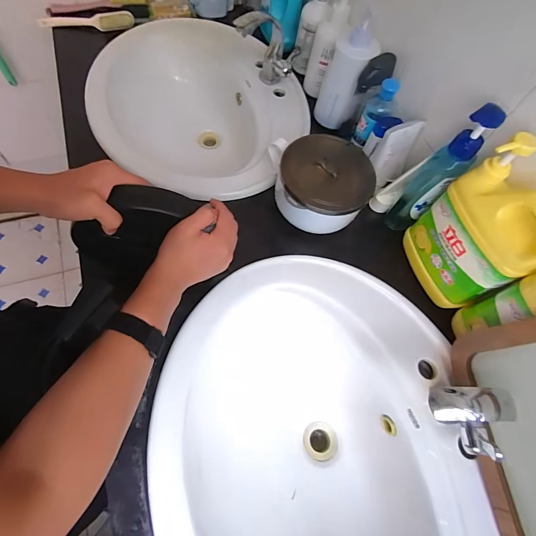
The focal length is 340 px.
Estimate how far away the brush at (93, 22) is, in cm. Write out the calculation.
Opposite edges: (40, 26), (134, 19)
Actual span parallel to the image plane ≈ 22.6 cm
Apparent span = √((134 − 40)² + (26 − 19)²) = 94 px
Depth = focal length × actual span ÷ apparent span = 340 × 22.6 ÷ 94 = 81.7 cm
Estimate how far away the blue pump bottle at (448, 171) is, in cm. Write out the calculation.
Opposite edges: (386, 224), (502, 109)
Actual span parallel to the image plane ≈ 24.9 cm
Apparent span = √((502 − 386)² + (224 − 109)²) = 163 px
Depth = focal length × actual span ÷ apparent span = 340 × 24.9 ÷ 163 = 51.9 cm
